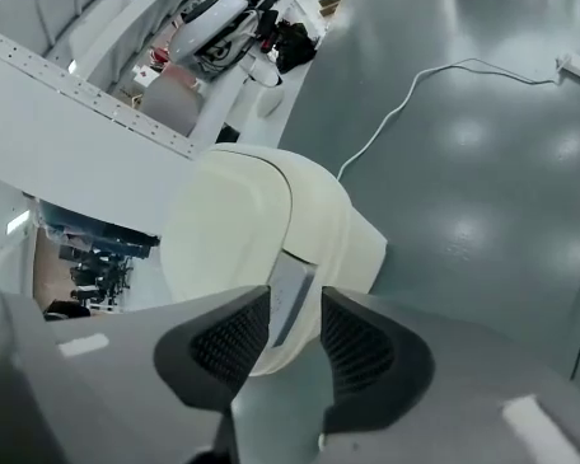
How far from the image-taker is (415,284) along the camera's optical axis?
399mm

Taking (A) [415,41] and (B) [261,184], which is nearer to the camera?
(B) [261,184]

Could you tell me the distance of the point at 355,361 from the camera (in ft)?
0.27

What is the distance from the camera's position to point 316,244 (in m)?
0.14

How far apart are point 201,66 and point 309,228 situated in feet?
2.88

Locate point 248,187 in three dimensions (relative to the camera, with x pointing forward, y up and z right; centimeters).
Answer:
(17.2, 4.0, -3.9)

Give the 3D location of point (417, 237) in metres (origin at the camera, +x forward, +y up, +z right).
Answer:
(0.410, -0.021, 0.304)

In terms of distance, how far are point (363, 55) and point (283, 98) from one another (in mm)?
566

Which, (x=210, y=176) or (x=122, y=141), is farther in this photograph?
(x=122, y=141)

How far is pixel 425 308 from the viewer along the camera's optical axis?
376 mm

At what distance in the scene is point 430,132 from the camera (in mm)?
408

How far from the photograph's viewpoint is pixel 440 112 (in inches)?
15.38

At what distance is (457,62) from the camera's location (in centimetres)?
34.7

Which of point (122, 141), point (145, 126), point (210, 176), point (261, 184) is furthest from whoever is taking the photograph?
point (145, 126)

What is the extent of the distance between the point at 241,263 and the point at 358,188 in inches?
17.90

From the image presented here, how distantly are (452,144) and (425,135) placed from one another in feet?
0.26

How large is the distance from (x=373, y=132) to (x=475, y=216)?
1.230ft

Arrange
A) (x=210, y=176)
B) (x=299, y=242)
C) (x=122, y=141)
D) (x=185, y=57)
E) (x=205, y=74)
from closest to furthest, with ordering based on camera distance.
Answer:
(x=299, y=242) < (x=210, y=176) < (x=122, y=141) < (x=185, y=57) < (x=205, y=74)

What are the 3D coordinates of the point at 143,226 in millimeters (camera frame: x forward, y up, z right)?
(418, 1, -365)

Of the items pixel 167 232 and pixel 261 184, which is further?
pixel 167 232

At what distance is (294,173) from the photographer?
150 mm

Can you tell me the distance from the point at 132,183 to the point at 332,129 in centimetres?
63.8

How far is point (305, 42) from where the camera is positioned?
0.85 m
